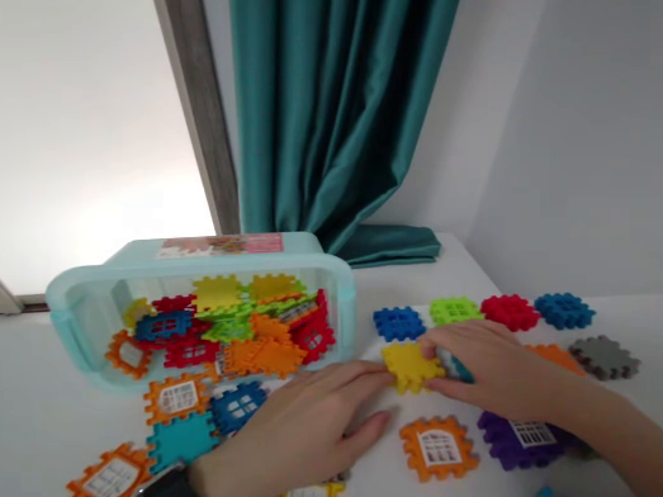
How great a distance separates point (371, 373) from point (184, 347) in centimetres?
20.3

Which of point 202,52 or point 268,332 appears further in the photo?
point 202,52

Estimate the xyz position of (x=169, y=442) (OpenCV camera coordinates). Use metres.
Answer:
(-0.134, 0.214, 0.344)

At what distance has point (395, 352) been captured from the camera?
15.40 inches

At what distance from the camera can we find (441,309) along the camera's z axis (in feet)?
1.530

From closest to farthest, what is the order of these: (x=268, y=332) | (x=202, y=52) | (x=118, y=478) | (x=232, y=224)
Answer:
(x=118, y=478), (x=268, y=332), (x=202, y=52), (x=232, y=224)

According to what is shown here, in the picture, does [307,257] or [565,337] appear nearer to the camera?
[307,257]

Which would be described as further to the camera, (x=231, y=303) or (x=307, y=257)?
(x=231, y=303)

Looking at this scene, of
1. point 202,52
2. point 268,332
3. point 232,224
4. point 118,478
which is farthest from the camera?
point 232,224

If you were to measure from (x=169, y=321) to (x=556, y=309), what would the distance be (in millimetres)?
445

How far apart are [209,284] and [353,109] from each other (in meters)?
0.571

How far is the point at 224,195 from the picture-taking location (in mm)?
1000

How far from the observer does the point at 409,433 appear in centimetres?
34.0

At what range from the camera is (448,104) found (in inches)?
38.19

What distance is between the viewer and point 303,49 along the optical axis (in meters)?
0.643

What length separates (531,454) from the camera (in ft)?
1.008

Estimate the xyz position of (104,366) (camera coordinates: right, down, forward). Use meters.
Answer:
(-0.203, 0.141, 0.369)

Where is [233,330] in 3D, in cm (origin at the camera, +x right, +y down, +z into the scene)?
(-11.2, 12.5, 46.6)

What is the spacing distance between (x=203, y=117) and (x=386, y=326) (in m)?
0.722

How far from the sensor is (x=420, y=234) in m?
1.073

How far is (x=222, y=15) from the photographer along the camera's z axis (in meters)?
0.723

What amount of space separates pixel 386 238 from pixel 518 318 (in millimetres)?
639

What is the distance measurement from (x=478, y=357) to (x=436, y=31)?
673mm
